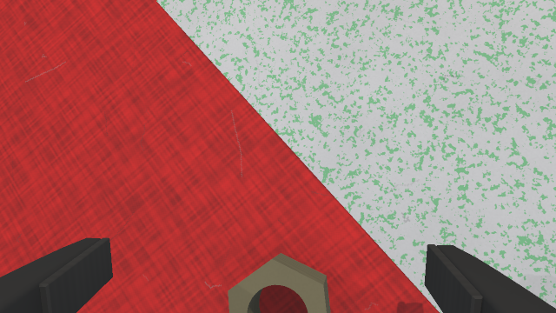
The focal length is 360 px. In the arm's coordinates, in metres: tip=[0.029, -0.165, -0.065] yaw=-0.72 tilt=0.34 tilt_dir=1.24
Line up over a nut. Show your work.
Nut: pixel (284, 276)
Where the gripper would land: (279, 251)
Offset right in the image ≈ 0.004 m
Offset up in the image ≈ -0.006 m
Image right, in the arm's axes = (cos(yaw), sin(yaw)) = (cos(-0.72), sin(-0.72)) = (0.752, -0.659)
Image up, in the arm's axes = (-sin(yaw), cos(yaw)) = (0.659, 0.752)
Move = offset right × image right + offset up × image up = 0.004 × (0.752, -0.659) + (-0.006) × (0.659, 0.752) = (-0.001, -0.007) m
New position = tip + move = (0.029, -0.165) + (-0.001, -0.007) = (0.028, -0.172) m
Distance to move = √((-0.001)² + (-0.007)²) = 0.007 m
Lined up to begin with (within 0.02 m)? 0.007 < 0.02, so yes
